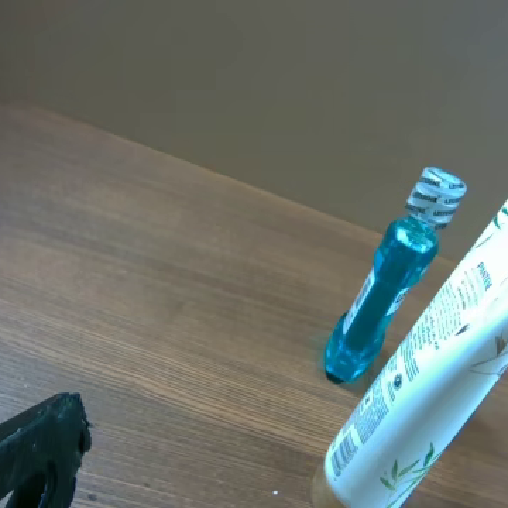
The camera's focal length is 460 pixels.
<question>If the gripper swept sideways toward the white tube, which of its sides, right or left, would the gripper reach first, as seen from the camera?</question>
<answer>left</answer>
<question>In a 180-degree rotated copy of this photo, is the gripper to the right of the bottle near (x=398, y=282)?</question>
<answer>yes</answer>
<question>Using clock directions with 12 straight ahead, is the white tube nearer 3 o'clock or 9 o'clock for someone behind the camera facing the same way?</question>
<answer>3 o'clock</answer>
